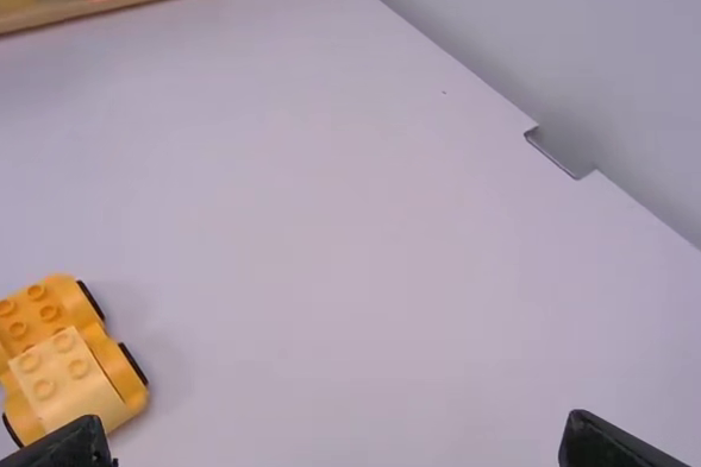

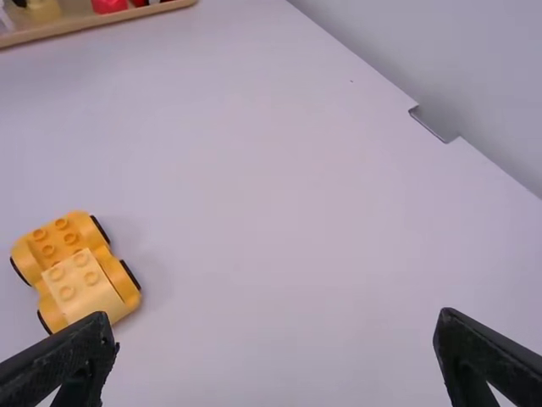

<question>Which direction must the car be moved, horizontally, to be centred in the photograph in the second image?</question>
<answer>right</answer>
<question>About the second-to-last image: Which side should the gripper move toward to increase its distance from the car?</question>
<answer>right</answer>
